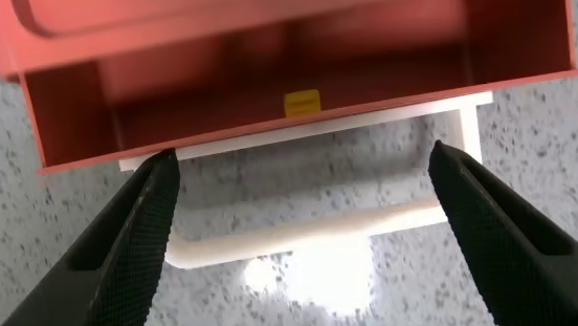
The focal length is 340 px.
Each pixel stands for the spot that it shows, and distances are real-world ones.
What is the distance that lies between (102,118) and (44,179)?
0.194ft

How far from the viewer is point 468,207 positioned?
0.095 m

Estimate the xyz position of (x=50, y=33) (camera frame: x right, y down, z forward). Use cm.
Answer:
(-7.5, -4.1, 10.5)

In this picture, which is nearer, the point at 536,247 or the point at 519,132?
the point at 536,247

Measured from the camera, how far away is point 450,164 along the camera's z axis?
105mm

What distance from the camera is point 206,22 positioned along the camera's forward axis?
107 millimetres

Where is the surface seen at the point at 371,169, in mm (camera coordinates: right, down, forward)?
(46, 4, 192)

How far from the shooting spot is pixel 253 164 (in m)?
0.188

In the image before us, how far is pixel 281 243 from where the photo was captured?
16.8 cm

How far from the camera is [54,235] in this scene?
0.186 m

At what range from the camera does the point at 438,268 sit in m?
0.199

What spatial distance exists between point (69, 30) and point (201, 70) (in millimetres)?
69

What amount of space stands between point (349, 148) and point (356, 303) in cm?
9.1

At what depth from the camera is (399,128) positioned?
190 mm

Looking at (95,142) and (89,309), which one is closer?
(89,309)

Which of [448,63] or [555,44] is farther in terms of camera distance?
[448,63]

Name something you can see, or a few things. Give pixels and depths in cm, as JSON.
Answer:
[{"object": "white handle", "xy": [307, 235], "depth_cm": 16.8}]

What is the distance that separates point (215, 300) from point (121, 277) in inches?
5.22
